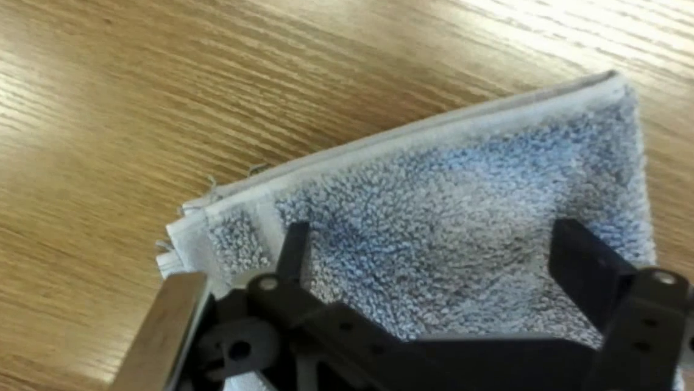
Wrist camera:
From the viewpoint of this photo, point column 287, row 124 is 7 inches away.
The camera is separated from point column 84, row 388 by 8 inches.
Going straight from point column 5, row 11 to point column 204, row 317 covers 6 inches.
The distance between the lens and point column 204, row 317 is 4 inches.
